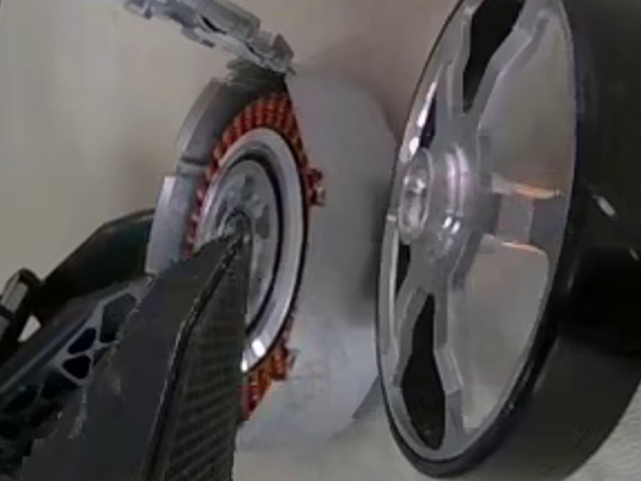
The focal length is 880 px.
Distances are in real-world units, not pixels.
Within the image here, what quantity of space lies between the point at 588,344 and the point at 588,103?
0.028 metres

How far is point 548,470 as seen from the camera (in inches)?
4.76

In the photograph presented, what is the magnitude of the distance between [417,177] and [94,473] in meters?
0.093

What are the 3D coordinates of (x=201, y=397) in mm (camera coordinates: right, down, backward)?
(-11, 14, -84)

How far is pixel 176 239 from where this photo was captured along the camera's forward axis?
0.840 ft

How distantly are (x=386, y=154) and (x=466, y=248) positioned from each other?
68mm

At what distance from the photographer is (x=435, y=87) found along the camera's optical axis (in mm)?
149

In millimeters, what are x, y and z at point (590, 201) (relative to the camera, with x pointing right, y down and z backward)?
(31, -4, -98)

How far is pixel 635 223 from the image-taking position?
10.1 centimetres

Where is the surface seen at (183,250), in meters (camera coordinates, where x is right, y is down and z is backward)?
(-0.038, 0.002, -0.256)

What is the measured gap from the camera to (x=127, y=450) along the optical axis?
7.3cm

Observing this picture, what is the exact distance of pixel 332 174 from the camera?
0.601ft

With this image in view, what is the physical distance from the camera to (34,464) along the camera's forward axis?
7.5 centimetres

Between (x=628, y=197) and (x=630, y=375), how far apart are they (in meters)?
0.023

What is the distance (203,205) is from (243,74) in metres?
0.039

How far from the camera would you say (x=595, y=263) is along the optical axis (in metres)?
0.099

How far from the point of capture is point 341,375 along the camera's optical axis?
189mm
